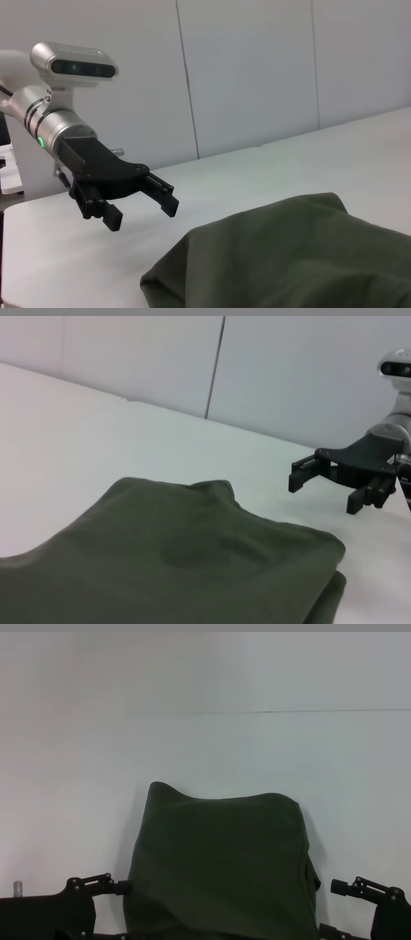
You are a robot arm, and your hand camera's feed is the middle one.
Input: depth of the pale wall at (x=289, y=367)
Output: Roughly 76.5cm.
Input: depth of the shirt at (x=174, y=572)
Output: Roughly 33.4cm.
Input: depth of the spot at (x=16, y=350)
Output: Roughly 95.5cm.
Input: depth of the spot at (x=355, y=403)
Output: Roughly 75.0cm.
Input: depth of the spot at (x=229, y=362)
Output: Roughly 79.8cm.
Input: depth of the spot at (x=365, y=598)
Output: Roughly 37.0cm.
